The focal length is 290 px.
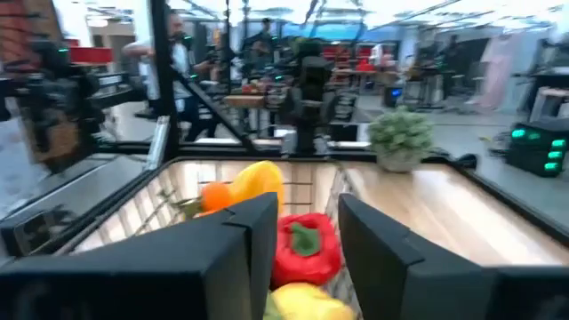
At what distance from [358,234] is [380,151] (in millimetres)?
639

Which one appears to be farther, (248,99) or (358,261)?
(248,99)

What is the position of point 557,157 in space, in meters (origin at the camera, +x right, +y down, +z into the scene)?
(3.210, -0.016, 3.256)

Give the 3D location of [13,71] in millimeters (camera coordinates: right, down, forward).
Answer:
(-629, -204, 647)

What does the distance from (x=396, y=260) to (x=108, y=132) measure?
3.155ft

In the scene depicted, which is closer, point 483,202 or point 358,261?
point 358,261

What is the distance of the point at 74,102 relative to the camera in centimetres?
73.2

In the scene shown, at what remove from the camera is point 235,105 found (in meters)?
2.411

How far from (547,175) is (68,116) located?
4.527m

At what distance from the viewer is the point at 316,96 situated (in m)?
0.639

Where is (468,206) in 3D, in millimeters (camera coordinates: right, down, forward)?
(345, 89, 523)

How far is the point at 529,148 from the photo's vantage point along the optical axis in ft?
11.326

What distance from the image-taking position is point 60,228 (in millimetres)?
432

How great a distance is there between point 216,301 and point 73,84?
0.902m

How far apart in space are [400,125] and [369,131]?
7.7cm

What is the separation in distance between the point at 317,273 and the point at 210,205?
13.4 centimetres

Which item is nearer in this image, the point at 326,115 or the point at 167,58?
the point at 326,115

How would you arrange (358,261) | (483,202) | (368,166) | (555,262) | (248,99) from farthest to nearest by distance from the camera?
(248,99) > (368,166) > (483,202) > (555,262) > (358,261)

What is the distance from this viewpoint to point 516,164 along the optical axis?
3589 mm

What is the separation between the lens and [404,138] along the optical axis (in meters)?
0.642

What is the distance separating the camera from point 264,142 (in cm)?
91.2

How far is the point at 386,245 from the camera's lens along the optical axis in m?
0.065

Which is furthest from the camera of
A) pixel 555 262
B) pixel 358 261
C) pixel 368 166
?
pixel 368 166
